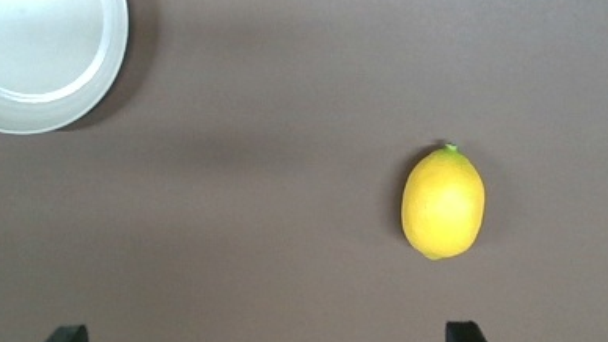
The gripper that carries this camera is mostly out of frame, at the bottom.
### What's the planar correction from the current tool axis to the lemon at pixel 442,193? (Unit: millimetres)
Right 113 millimetres, down 36 millimetres.

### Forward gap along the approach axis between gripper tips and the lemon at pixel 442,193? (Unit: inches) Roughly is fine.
~11 inches.

